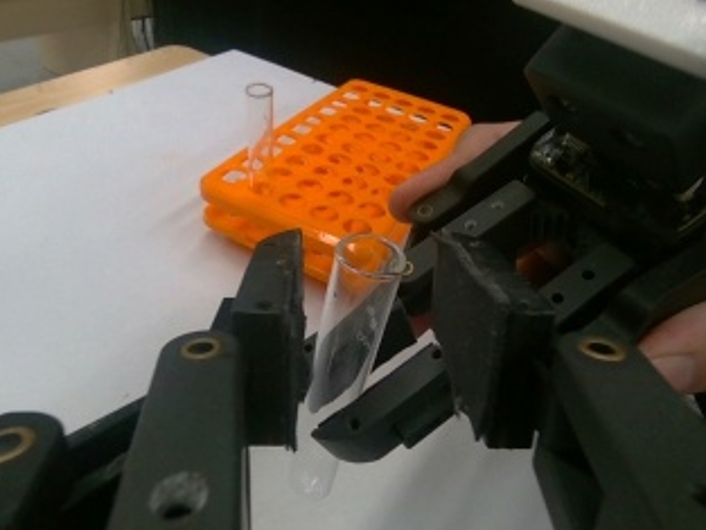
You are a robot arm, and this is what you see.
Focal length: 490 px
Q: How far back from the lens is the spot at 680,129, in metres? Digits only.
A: 0.10
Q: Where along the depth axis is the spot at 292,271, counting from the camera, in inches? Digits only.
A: 3
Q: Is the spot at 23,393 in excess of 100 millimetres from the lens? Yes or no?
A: yes
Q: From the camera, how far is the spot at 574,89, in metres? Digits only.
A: 0.11
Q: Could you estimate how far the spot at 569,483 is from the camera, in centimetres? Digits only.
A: 7
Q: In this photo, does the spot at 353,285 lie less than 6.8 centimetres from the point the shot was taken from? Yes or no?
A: no
